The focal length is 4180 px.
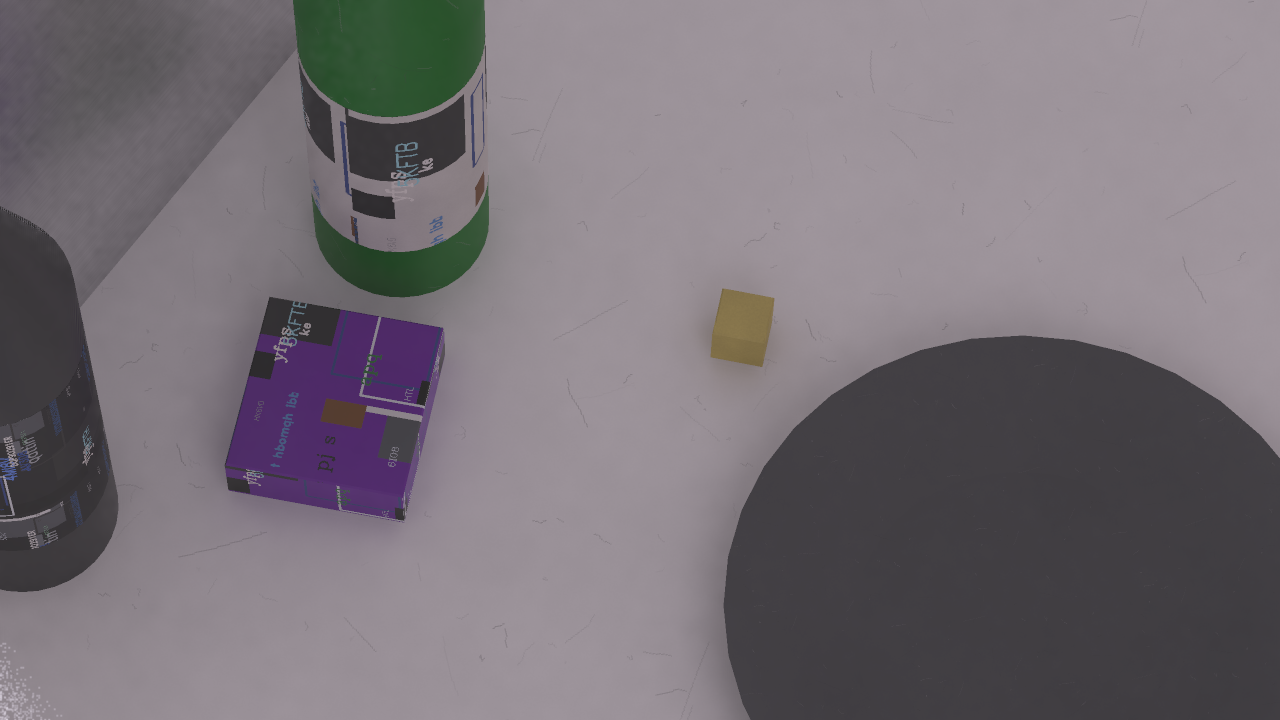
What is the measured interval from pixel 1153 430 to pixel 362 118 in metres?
0.36

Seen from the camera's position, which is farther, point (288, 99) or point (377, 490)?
point (288, 99)

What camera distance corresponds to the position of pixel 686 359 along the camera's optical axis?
1.79 m

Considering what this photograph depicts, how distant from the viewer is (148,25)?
1702 mm

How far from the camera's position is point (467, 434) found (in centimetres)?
177.2

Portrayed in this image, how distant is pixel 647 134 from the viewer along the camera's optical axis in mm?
1843

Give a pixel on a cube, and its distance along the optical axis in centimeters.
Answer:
(742, 327), 177.3 centimeters

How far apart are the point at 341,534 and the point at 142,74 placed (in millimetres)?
208

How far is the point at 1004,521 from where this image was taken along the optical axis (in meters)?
1.75

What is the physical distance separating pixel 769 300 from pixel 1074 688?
21.1 centimetres

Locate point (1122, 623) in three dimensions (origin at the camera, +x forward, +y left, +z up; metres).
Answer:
(1.733, -0.200, -0.109)

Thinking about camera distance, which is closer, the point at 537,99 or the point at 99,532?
the point at 99,532

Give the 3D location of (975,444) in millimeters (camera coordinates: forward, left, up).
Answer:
(1766, -142, -36)

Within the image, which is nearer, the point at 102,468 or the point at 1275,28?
the point at 102,468

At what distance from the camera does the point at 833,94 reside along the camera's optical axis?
1.85 m

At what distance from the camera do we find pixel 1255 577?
68.32 inches

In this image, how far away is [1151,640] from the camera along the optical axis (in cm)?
173.0

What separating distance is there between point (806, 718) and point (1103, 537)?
6.09 inches
